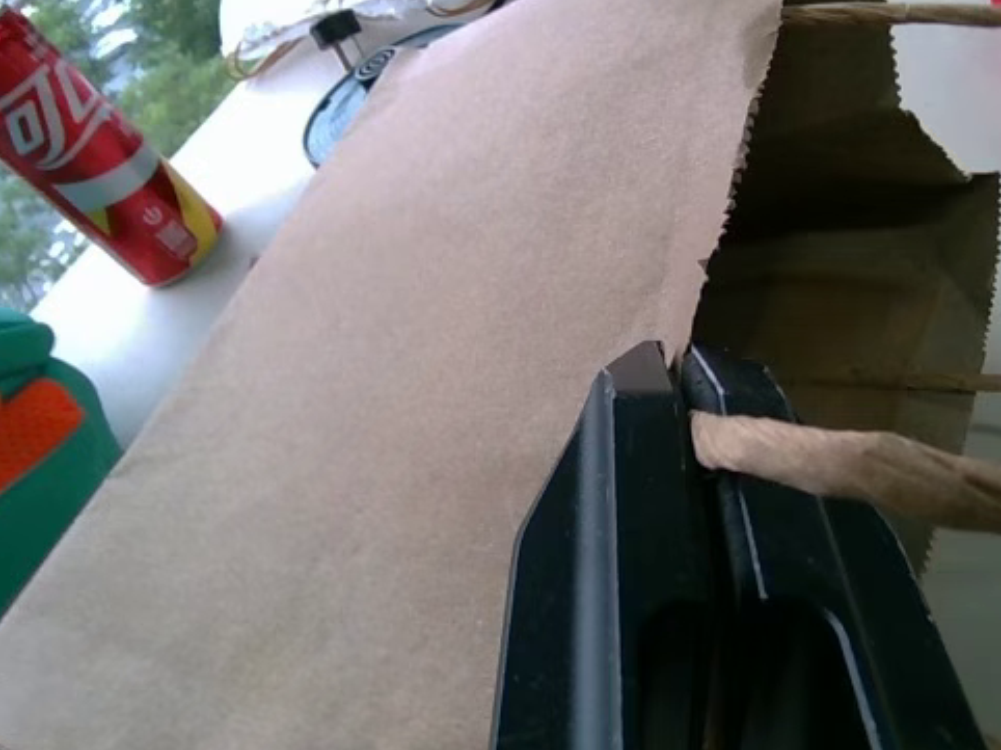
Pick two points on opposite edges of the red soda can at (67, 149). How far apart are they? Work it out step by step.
Physical span ≈ 5.3 cm
Opposite edges: (34, 186), (111, 104)
Apparent span = sqrt((111 - 34)^2 + (186 - 104)^2) = 112 px
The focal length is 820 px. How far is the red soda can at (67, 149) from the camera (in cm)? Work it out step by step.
Depth = focal length * physical span / apparent span = 820 * 5.3 / 112 = 38.8 cm
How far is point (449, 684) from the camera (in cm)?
10.3
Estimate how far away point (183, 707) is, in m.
0.13
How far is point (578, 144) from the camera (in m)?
0.15
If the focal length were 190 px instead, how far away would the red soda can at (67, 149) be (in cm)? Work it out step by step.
Depth = focal length * physical span / apparent span = 190 * 5.3 / 112 = 9.0 cm
